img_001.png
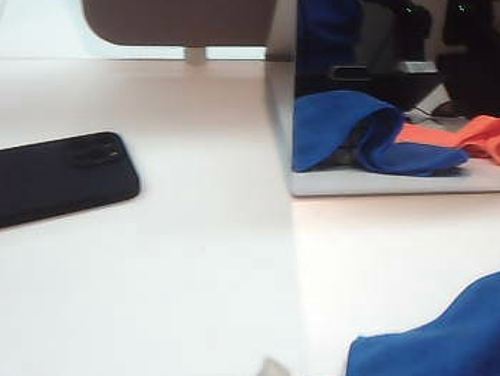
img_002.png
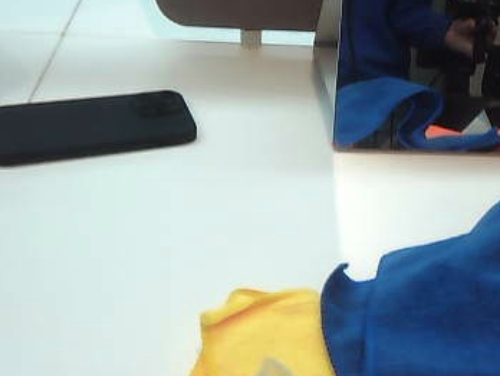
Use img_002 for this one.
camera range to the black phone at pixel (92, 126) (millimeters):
557
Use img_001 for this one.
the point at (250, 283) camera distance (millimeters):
451
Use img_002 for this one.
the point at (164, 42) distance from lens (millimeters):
726
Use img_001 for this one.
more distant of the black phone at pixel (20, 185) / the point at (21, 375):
black phone at pixel (20, 185)
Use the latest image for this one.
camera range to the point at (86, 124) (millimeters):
559
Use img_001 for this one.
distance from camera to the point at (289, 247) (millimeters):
478
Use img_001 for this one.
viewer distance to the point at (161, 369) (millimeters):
398
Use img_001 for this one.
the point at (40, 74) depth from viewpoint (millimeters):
643
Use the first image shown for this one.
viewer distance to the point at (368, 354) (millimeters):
372
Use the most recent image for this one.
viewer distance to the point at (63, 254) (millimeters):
444
